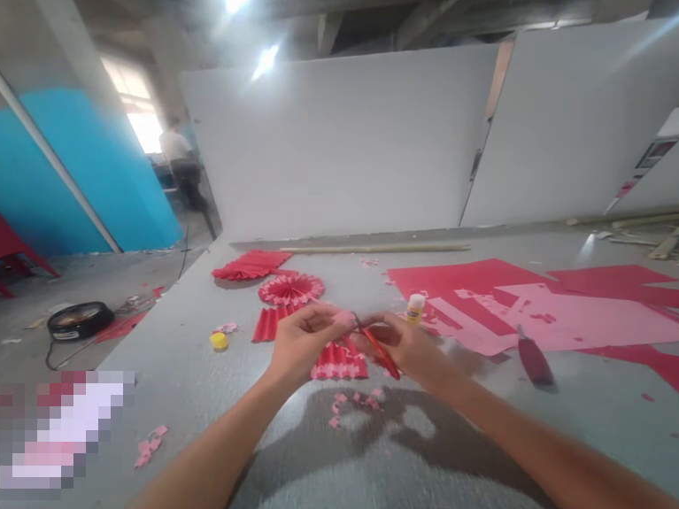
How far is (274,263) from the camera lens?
0.794 meters

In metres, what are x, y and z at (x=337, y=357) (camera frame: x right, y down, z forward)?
(-0.003, 0.218, 0.433)

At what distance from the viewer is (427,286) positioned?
0.662 m

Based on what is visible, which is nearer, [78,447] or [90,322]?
[78,447]

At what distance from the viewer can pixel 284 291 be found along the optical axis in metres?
0.627

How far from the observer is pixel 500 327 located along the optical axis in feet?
1.690

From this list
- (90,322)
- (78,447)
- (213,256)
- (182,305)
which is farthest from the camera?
(90,322)

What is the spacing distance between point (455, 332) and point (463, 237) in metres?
0.584

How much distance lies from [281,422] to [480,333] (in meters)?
0.371

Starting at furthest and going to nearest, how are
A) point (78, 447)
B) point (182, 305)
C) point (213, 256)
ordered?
point (213, 256) > point (182, 305) > point (78, 447)

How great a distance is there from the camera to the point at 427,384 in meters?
0.287

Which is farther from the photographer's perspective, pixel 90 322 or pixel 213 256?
pixel 90 322

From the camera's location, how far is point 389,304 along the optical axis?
59.0cm

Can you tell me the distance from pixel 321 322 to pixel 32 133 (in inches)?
148.29

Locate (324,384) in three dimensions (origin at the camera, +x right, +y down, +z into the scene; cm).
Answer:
(-2.1, 24.8, 38.1)

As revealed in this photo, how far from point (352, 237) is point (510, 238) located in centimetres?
48.9

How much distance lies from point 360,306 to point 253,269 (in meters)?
0.336

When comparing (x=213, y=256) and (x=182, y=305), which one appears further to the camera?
(x=213, y=256)

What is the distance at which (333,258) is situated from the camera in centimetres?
82.1

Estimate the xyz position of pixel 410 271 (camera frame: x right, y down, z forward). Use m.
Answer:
(0.177, 0.061, 0.745)

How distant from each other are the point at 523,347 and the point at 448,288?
223 mm

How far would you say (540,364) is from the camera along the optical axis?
1.392ft

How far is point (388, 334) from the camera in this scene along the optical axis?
35.9 centimetres
